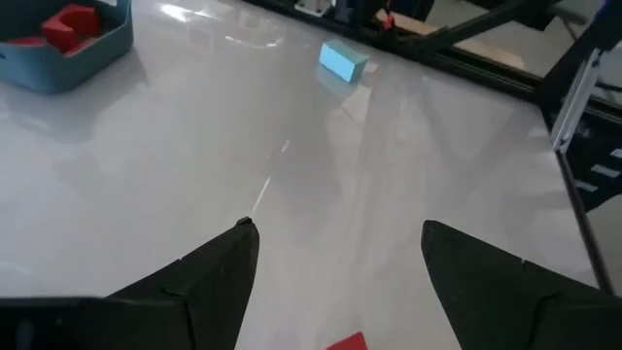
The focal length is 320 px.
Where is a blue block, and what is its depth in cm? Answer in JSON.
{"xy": [342, 59], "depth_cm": 44.2}
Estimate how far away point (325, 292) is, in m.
0.263
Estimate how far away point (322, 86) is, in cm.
43.8
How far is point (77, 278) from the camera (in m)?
0.232
